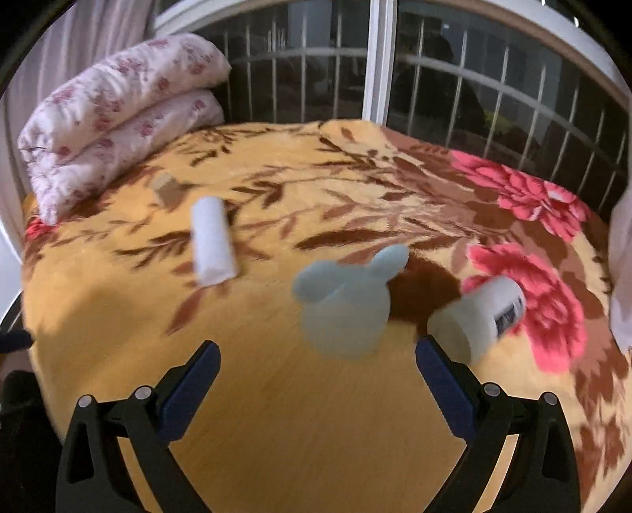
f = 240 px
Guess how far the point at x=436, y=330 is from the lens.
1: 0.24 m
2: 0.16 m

2

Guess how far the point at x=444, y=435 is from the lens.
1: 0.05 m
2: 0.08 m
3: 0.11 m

3

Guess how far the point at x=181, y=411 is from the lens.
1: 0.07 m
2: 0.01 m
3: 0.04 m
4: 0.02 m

1

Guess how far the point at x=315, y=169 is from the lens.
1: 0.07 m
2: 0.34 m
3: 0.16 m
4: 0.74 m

2

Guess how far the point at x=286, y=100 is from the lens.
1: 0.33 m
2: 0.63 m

2

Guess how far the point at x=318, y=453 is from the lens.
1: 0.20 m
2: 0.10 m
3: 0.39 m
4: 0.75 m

2

